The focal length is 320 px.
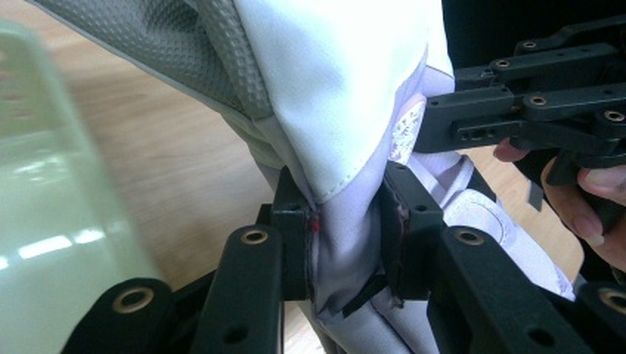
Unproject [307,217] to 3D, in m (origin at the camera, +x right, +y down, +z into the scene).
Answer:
(-0.001, 0.010, 0.082)

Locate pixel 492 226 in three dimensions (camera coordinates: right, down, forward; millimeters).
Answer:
(66, 18, 117)

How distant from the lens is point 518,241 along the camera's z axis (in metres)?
0.108

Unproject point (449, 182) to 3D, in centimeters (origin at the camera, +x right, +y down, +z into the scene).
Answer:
(5.6, 0.2, 13.2)

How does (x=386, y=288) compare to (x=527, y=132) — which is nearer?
(x=386, y=288)

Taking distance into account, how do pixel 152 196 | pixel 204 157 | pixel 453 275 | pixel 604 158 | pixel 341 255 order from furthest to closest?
pixel 204 157
pixel 152 196
pixel 604 158
pixel 341 255
pixel 453 275

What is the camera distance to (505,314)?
0.164 ft

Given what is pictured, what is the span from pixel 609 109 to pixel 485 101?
4.2cm

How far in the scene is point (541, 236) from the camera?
40.1 cm

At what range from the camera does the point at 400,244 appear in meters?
0.077

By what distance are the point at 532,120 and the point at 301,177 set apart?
0.096 meters

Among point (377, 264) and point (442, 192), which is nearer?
point (377, 264)

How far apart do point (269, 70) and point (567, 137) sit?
0.371 feet

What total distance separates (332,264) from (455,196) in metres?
0.065

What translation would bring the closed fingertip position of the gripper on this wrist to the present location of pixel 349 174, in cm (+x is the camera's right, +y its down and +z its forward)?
(-0.1, -0.8, -3.3)

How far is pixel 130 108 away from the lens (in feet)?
0.856

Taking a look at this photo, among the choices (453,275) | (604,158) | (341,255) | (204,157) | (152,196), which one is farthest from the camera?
(204,157)

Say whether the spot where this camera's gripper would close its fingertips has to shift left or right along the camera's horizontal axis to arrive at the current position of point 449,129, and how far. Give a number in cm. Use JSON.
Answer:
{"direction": "right", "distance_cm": 4.5}

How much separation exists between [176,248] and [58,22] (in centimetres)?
22.1

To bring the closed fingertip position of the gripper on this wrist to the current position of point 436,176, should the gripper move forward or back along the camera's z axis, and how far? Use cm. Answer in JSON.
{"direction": "forward", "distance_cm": 2.2}

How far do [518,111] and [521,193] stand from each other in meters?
0.361

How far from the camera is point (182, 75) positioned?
3.22 inches

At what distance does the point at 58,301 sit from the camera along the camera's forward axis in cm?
18.7

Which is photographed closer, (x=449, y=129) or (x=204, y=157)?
(x=449, y=129)

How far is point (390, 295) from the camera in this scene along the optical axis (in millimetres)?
90

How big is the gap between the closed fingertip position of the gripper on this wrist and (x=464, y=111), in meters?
0.060

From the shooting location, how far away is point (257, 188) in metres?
0.275
